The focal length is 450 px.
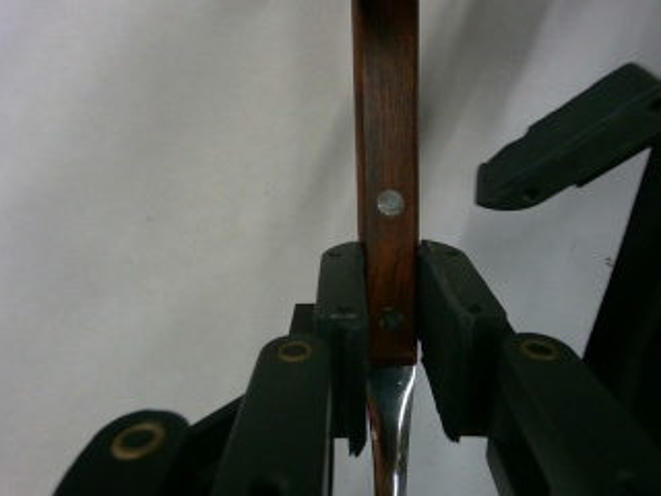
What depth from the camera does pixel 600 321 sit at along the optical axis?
149 mm

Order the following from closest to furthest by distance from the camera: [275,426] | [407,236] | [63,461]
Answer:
[275,426]
[407,236]
[63,461]

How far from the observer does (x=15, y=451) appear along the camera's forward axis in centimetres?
12.7

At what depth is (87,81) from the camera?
142 mm

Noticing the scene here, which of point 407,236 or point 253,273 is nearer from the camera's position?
point 407,236

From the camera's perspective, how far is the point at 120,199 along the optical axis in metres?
0.139

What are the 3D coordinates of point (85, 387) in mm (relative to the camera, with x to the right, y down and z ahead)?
(-70, 40, 131)

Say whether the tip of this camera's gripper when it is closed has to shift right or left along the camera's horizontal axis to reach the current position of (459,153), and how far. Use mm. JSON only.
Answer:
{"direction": "right", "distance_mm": 28}

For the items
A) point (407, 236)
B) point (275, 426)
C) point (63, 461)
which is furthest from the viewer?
point (63, 461)

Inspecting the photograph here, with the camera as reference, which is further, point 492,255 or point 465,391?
point 492,255

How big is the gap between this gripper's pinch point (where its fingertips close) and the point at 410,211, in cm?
2.9

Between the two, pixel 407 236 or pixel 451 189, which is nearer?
pixel 407 236

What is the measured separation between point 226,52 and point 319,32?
32 millimetres

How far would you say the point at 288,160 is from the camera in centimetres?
14.4

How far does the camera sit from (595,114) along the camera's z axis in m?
0.086

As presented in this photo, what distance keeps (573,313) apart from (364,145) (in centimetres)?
10.2

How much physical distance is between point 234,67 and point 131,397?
106 millimetres

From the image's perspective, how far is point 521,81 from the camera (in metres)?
0.154

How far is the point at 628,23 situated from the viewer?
0.527 ft

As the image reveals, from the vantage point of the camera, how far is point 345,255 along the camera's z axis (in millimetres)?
90

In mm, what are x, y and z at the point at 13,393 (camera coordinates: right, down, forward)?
(-89, 41, 129)

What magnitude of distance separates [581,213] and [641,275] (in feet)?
0.104

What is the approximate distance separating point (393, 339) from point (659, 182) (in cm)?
13.1

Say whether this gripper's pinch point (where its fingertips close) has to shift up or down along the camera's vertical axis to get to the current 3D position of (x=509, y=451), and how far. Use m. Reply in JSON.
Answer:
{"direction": "down", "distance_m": 0.022}

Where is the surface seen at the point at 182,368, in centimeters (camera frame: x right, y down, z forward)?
(-4.3, 3.5, 13.3)

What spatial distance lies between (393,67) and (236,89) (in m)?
0.074

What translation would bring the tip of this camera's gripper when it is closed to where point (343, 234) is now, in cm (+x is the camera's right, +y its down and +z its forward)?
(-1.1, -1.2, 2.9)
